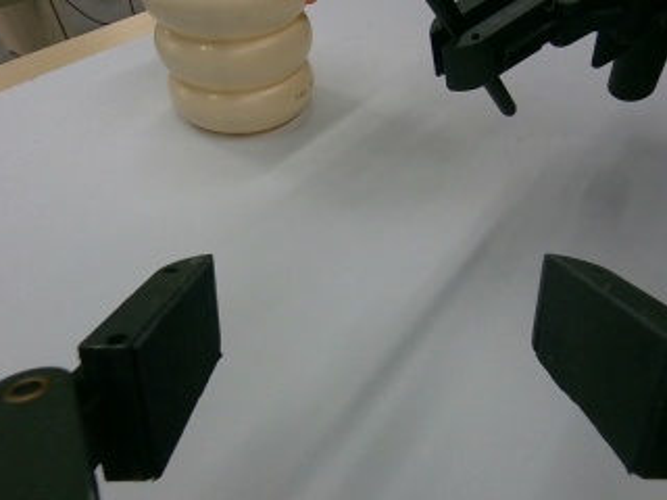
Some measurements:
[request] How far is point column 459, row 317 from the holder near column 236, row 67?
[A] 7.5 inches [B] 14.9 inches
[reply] [A]
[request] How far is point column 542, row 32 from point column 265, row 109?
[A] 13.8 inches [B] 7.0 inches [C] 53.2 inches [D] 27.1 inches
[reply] [B]
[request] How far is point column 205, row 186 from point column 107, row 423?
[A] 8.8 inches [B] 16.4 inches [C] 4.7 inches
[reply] [A]
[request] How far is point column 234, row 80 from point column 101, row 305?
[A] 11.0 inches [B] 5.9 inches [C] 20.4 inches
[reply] [B]
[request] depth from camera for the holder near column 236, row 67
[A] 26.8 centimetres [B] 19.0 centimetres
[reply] [A]
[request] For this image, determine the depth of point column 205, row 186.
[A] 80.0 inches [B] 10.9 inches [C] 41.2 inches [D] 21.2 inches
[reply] [B]
